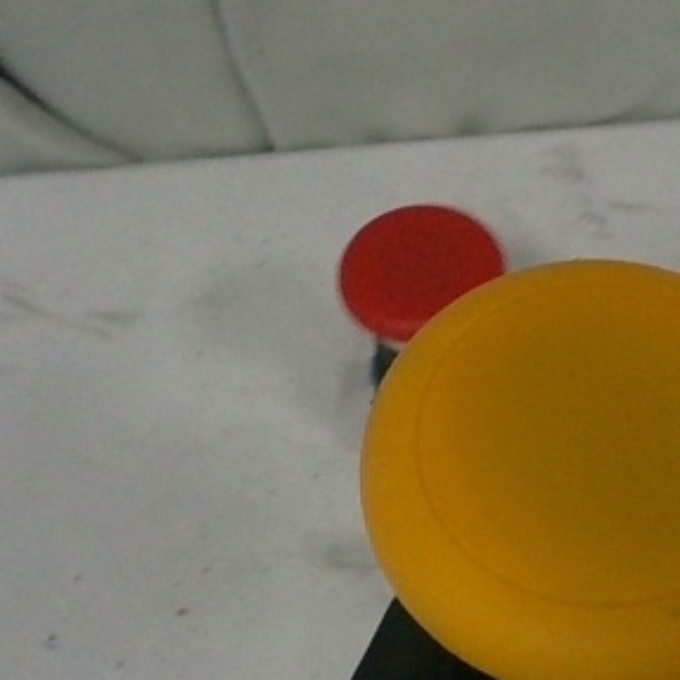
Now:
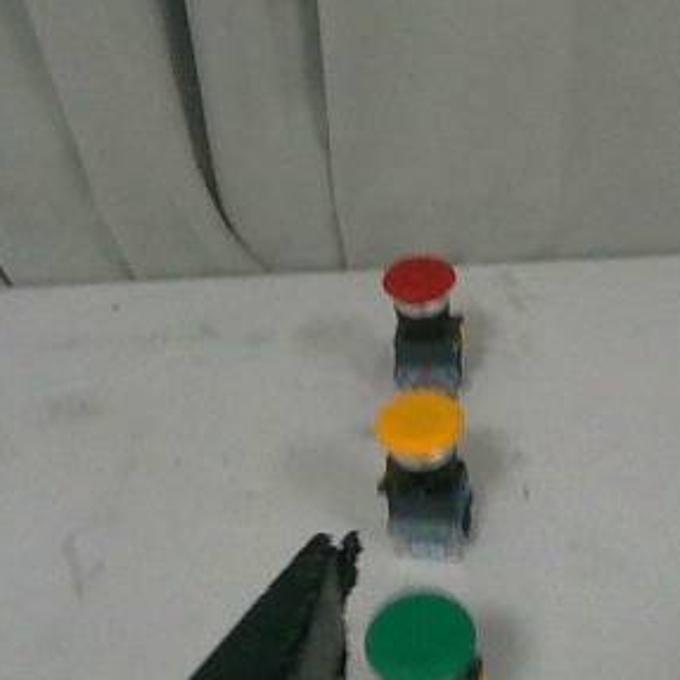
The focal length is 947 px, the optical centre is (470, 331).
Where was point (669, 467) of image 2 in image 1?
out of view
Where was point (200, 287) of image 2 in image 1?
[4, 201]
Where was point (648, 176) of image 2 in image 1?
out of view
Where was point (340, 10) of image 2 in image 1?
out of view
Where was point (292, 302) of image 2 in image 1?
[175, 230]
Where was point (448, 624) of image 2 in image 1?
out of view
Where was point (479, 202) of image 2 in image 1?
[524, 33]
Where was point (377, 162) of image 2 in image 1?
out of view
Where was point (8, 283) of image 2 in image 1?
out of view
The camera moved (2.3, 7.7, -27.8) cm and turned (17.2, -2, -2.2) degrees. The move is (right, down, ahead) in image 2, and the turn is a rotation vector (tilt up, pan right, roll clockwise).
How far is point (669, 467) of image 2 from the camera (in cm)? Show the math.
In image 1: out of view, so can't triangulate
Depth ≈ 47.5 cm
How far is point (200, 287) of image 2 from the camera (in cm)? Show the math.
In image 1: (4, 201)
Lens distortion: small
Without the rotation = (4, 201) rotated by (-17.2, 2, 2.2) degrees = (44, 470)
Shift in y = 470 - 287 = 183 px
Pixels from centre = 470 - 331 = 139 px
Depth = (focal length * move down - pixels from centre * move ahead) / shift = (947 * 7.7 - 139 * (-27.8)) / 183 = (7291.9 - (-3864.2)) / 183 = 11156.1 / 183 = 61.0 cm
